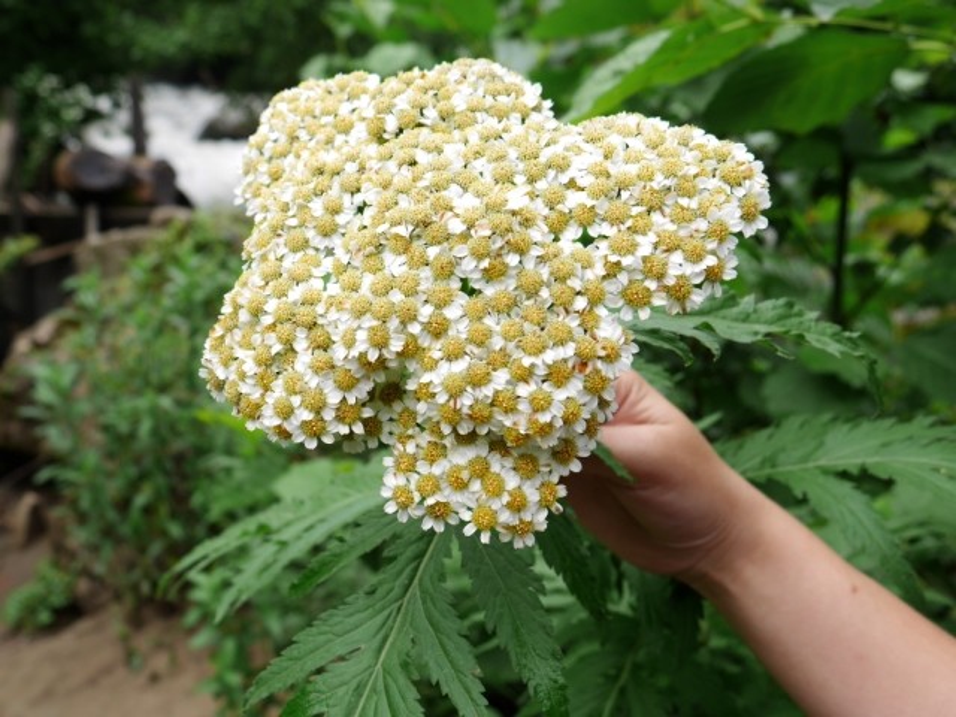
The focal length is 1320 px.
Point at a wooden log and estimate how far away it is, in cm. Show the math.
Pixel: (90, 172)
Endpoints: (54, 169), (130, 175)
Size in pixels = √((130 - 54)² + (175 - 169)²) = 76 px
Real size ≈ 25.9 cm
Distance = focal length × real size / size in pixels = 1320 × 25.9 / 76 = 449.8 cm
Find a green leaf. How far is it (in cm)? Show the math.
Pixel: (756, 326)
Endpoints: (631, 323), (855, 335)
Size in pixels = √((855 - 631)² + (335 - 323)²) = 224 px
Real size ≈ 10.7 cm
Distance = focal length × real size / size in pixels = 1320 × 10.7 / 224 = 63.1 cm
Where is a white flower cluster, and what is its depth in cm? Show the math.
Pixel: (462, 280)
Endpoints: (202, 369), (762, 177)
Size in pixels = √((762 - 202)² + (369 - 177)²) = 592 px
Real size ≈ 26.7 cm
Distance = focal length × real size / size in pixels = 1320 × 26.7 / 592 = 59.5 cm
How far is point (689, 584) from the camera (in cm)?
72.8
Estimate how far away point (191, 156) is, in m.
5.827
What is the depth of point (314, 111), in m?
0.666
